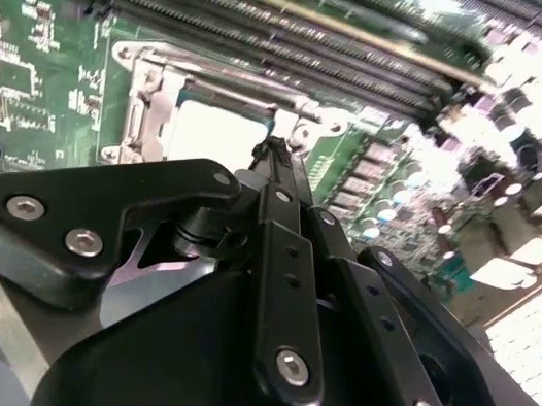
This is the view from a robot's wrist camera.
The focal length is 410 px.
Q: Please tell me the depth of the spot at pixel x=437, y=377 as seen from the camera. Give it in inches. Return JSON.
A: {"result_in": 4.0}
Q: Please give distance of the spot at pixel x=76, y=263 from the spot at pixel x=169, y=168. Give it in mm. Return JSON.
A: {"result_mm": 43}
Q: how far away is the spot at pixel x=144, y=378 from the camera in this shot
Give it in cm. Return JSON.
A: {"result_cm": 6.0}
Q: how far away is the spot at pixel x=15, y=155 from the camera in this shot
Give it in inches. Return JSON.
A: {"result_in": 8.0}
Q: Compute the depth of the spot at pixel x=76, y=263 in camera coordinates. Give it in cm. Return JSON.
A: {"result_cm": 6.8}
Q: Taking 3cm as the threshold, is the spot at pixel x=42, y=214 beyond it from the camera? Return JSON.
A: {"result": true}
